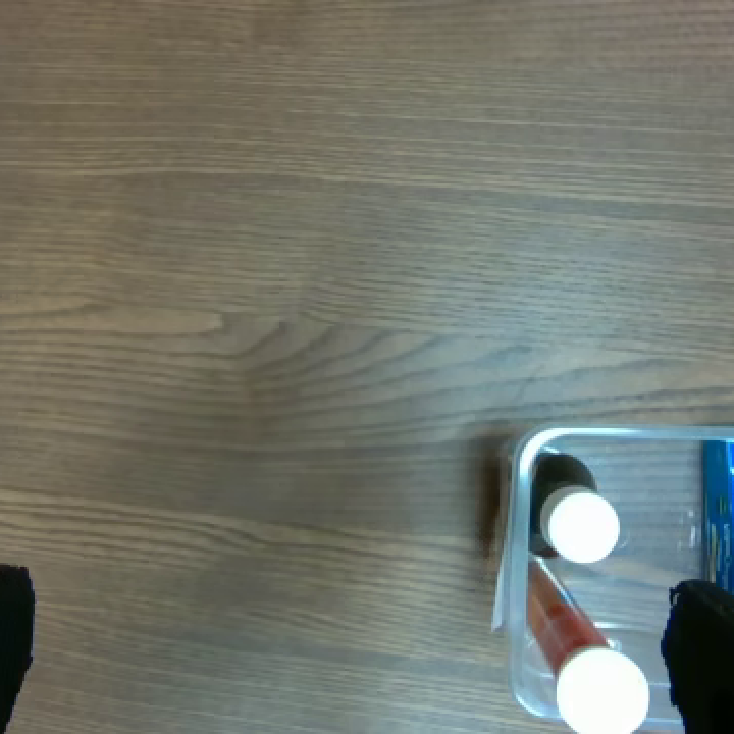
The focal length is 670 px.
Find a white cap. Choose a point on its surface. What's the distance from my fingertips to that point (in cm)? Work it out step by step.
Where the fingertips would meet: pixel (341, 604), depth: about 9.5 cm
White cap: pixel (600, 675), depth: about 25.0 cm
Ahead = object depth - fingertip depth = 25.0 - 9.5 = 15.5 cm
Right of the fingertips: about 9.7 cm
Down from the fingertips: about 8.2 cm
Straight-line distance = sqrt(ahead^2 + right^2 + down^2) = sqrt(15.5^2 + 9.7^2 + 8.2^2) = 20.0 cm
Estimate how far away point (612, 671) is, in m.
0.250
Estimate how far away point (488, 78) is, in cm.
40.5
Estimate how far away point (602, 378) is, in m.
0.393
